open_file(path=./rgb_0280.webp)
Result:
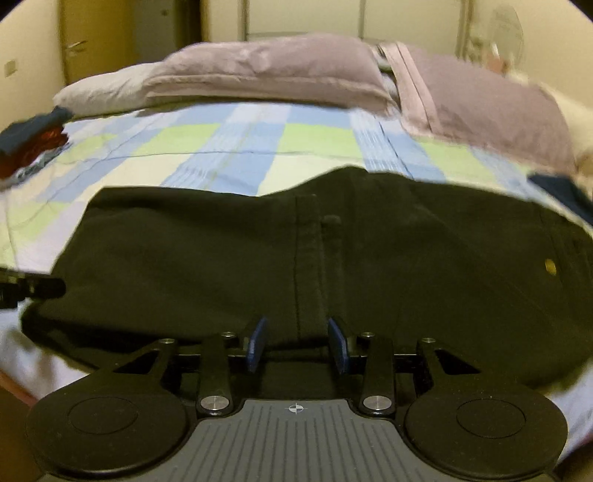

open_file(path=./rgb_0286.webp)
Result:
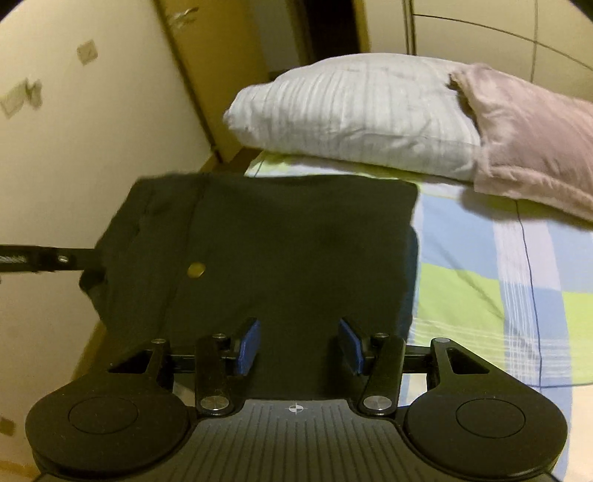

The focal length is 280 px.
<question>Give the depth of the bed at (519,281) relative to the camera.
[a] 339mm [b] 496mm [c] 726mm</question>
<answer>[a] 339mm</answer>
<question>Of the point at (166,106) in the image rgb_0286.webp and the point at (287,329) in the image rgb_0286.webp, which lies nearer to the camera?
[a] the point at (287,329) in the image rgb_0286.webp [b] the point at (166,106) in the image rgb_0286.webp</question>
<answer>[a] the point at (287,329) in the image rgb_0286.webp</answer>
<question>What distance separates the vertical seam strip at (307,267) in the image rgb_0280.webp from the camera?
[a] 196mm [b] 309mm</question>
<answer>[a] 196mm</answer>
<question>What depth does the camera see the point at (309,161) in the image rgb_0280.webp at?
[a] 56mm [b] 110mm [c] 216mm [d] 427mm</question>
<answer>[d] 427mm</answer>
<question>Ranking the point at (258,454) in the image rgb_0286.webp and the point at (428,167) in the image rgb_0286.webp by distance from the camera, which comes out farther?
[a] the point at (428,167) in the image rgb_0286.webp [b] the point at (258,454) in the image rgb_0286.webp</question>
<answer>[a] the point at (428,167) in the image rgb_0286.webp</answer>
